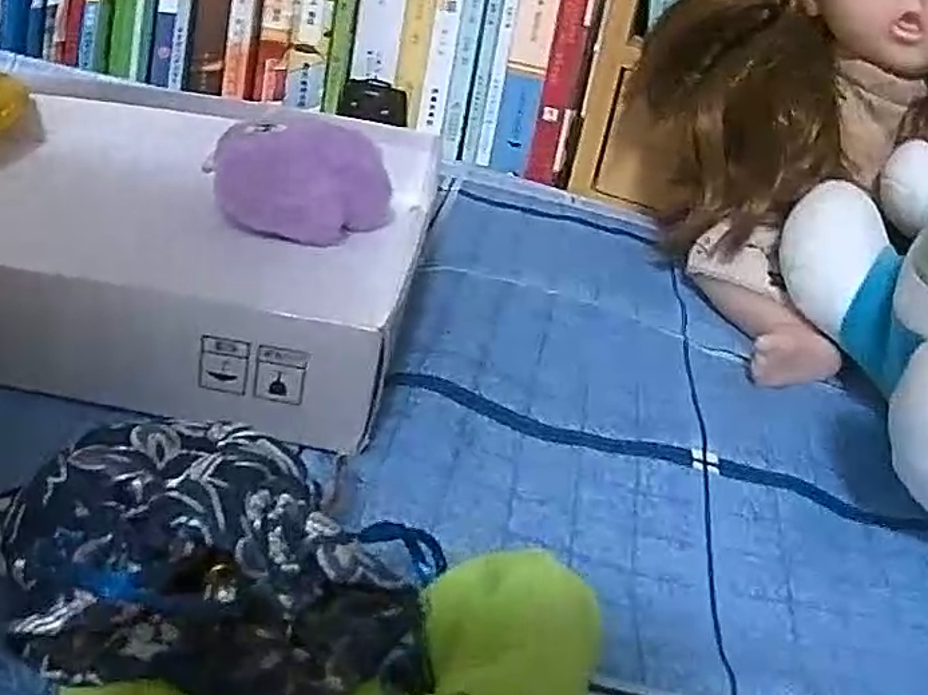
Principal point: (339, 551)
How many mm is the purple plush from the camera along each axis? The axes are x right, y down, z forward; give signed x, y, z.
[-13, -112, 355]
